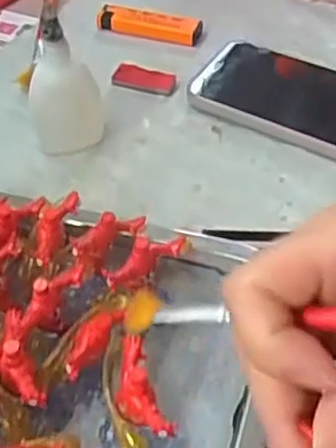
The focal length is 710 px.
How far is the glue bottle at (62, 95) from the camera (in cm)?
44.0
